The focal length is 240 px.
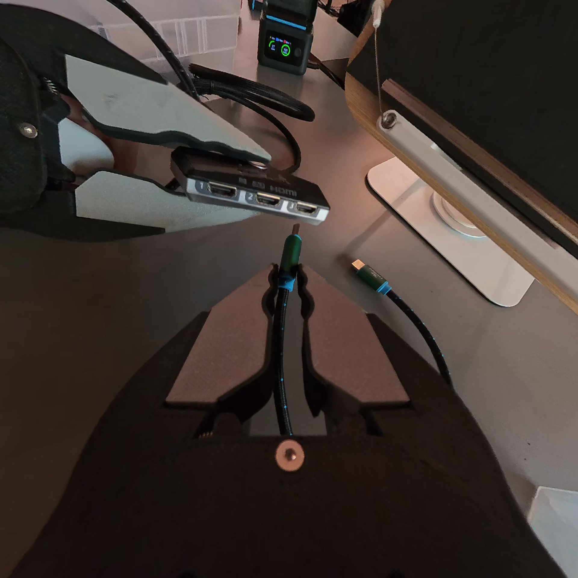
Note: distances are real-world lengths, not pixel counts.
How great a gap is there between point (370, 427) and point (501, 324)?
0.274 meters

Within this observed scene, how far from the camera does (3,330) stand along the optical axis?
159 millimetres

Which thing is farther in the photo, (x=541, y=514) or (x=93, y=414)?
(x=541, y=514)

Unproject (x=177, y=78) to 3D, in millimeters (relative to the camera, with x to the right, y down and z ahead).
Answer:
(-122, -231, 266)

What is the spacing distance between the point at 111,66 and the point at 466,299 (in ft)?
1.066

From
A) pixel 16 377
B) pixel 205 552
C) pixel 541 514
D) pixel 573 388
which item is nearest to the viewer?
pixel 205 552

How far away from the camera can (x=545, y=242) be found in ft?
0.539

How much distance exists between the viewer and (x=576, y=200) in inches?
6.15

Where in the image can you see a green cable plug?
(290, 250)

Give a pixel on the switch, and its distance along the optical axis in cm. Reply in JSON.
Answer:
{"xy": [250, 191], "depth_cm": 13.4}

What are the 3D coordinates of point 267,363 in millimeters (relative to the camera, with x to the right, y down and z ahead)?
(-7, 23, 74)

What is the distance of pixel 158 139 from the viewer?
0.131 meters

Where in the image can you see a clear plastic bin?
(194, 37)

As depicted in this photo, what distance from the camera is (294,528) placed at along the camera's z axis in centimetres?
4.1

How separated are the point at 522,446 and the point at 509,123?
0.811 feet

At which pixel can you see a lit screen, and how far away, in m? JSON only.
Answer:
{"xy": [283, 47], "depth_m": 0.346}

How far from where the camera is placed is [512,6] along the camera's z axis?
0.153 meters

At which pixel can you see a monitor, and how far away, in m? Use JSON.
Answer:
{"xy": [488, 62], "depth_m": 0.164}

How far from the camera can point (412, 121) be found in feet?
0.637

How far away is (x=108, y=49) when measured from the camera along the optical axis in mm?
111

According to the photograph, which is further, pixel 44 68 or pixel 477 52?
pixel 477 52

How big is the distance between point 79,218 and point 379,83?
0.228 metres
